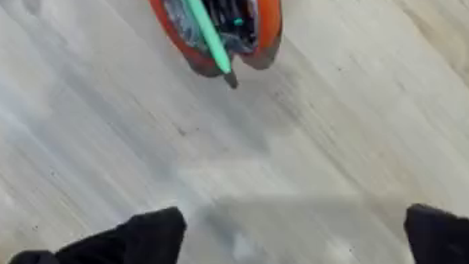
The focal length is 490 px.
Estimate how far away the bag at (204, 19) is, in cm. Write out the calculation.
Real size ~ 8.5 cm
Edge pixels: (156, 19), (281, 19)
Size in pixels = 281 - 156 = 125 px
Depth = focal length * real size / size in pixels = 490 * 8.5 / 125 = 33.3 cm
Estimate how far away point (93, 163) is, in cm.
40.1
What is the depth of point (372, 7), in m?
0.424
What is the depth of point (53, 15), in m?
0.394
